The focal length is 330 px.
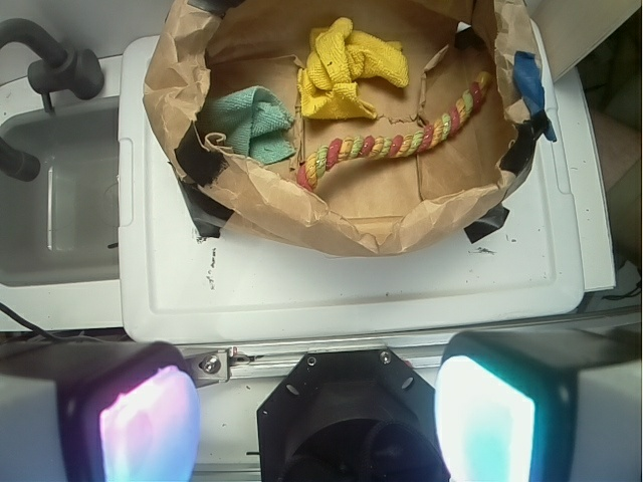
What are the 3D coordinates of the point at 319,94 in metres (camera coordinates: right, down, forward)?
(0.012, -0.130, 0.282)

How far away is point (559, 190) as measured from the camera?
0.910 ft

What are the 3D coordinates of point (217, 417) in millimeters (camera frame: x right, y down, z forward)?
(-75, 146, 276)

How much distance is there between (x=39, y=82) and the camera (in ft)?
0.941

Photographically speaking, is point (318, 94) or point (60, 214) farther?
point (60, 214)

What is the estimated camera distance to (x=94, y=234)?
0.331 metres

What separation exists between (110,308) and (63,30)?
265 mm

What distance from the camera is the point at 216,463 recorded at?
0.889 feet

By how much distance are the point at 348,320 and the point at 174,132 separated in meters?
0.190

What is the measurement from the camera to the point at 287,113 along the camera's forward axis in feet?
0.904

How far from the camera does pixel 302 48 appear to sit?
0.293 metres

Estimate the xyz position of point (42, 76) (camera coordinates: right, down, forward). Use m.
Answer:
(-0.246, -0.158, 0.283)

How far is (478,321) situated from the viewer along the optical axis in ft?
0.884

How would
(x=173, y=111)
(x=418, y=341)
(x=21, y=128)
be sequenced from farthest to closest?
(x=21, y=128), (x=418, y=341), (x=173, y=111)

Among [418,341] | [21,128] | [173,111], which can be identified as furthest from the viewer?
[21,128]

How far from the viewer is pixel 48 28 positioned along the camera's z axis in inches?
10.87

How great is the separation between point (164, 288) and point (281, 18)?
0.255m

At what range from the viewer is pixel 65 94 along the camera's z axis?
1.018 ft

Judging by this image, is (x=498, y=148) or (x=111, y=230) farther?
(x=111, y=230)

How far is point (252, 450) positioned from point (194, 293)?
141mm

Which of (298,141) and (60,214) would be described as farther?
(60,214)

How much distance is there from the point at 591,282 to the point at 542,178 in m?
0.101

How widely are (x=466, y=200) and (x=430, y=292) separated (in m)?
0.122
